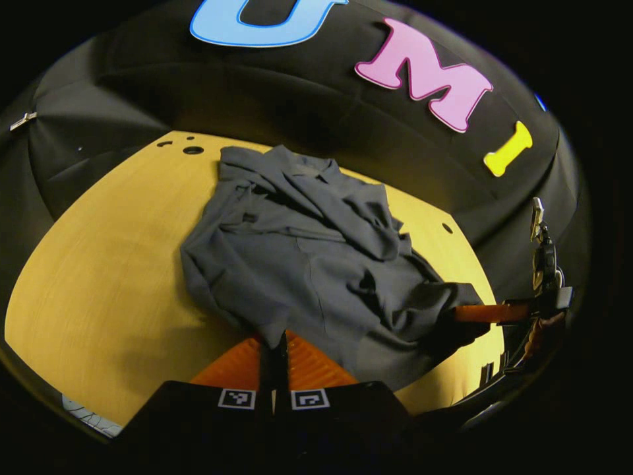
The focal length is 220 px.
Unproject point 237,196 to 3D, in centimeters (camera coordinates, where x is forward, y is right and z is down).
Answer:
(31.8, -12.5, -7.7)

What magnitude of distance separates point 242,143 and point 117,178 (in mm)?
351

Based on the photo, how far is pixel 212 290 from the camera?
0.199 meters

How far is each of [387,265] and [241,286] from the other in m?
0.247

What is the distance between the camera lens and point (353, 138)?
1.636 ft

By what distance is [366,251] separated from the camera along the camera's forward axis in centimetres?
34.8

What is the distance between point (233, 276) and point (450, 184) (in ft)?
2.359

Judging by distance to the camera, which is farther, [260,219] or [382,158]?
[382,158]

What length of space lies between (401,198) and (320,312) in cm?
54.4

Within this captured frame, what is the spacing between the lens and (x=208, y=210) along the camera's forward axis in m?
0.275

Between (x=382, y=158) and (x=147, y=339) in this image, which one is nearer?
(x=147, y=339)

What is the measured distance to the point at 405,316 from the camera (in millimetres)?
265

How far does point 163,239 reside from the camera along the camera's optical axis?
235 mm

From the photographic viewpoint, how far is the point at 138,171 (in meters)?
0.307

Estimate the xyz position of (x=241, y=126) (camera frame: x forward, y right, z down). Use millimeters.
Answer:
(466, -185, -342)

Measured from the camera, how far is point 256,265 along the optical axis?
0.255 m

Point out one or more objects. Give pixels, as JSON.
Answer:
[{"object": "small metal clip", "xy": [24, 120]}]
